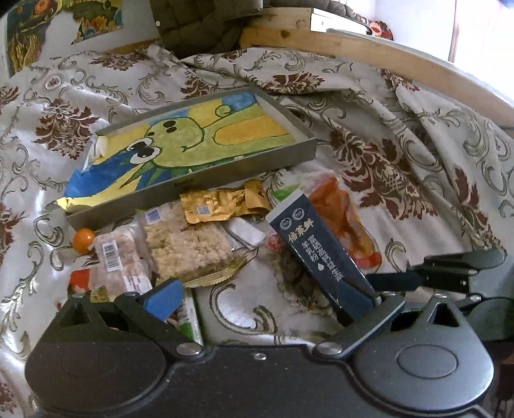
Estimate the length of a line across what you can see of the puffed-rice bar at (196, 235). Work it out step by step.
Physical span ~ 7.6 cm
Opposite edges: (149, 252), (222, 226)
Span in pixels = sqrt((222 - 149)**2 + (252 - 226)**2) = 77 px
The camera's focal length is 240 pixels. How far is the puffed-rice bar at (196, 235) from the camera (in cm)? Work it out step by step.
Depth = focal length * physical span / span in pixels = 240 * 7.6 / 77 = 23.7 cm
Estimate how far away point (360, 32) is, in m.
0.61
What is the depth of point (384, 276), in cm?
19.4
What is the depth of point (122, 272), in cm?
17.8
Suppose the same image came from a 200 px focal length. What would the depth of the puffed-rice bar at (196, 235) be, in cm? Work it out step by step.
Depth = focal length * physical span / span in pixels = 200 * 7.6 / 77 = 19.7 cm
